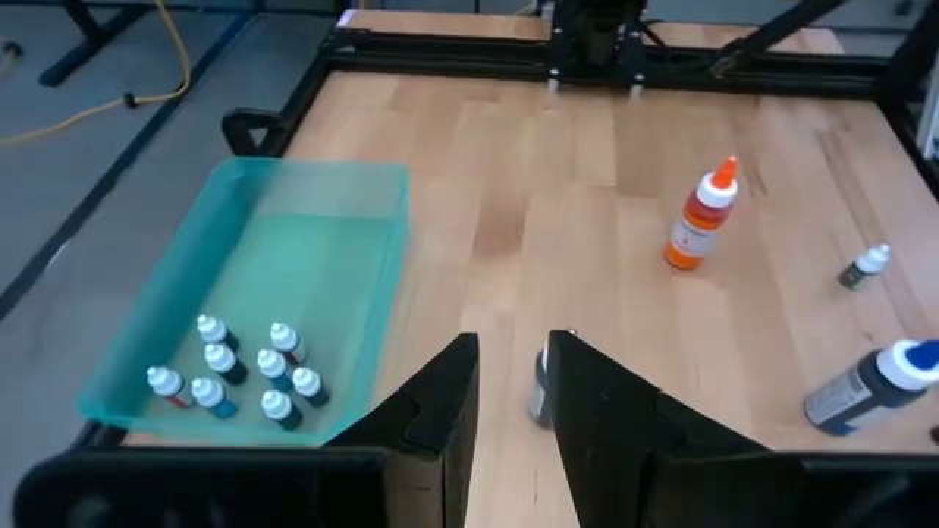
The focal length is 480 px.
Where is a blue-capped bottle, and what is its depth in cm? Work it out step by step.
Pixel: (891, 376)
Endpoints: (863, 359), (890, 413)
Size in pixels = sqrt((890 - 863)**2 + (413 - 359)**2) = 60 px
True size ~ 4.0 cm
Depth = focal length * true size / size in pixels = 480 * 4.0 / 60 = 32.0 cm
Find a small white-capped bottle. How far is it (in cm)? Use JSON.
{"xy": [285, 338], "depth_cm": 36.9}
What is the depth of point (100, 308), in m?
1.447
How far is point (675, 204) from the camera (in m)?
0.496
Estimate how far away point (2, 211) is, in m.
1.703
